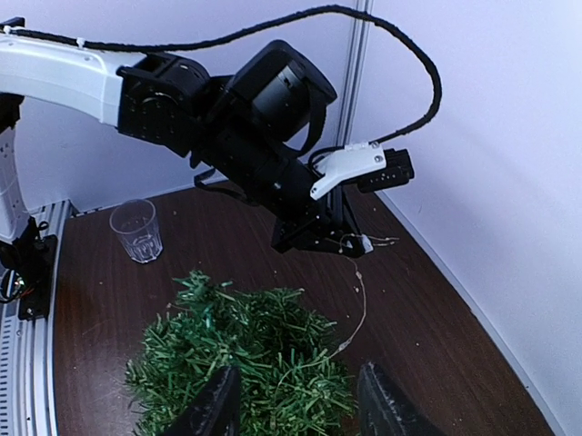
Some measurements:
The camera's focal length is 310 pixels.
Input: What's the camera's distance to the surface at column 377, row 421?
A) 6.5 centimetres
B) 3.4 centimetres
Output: A
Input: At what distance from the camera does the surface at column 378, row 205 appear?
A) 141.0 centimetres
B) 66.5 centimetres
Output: B
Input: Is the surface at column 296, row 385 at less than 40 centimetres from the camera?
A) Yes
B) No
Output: A
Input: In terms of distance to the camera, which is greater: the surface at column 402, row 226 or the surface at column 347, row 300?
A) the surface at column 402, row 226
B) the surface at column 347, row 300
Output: A
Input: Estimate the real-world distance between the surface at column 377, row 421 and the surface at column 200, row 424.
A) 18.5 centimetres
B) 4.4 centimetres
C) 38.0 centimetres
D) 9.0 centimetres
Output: B
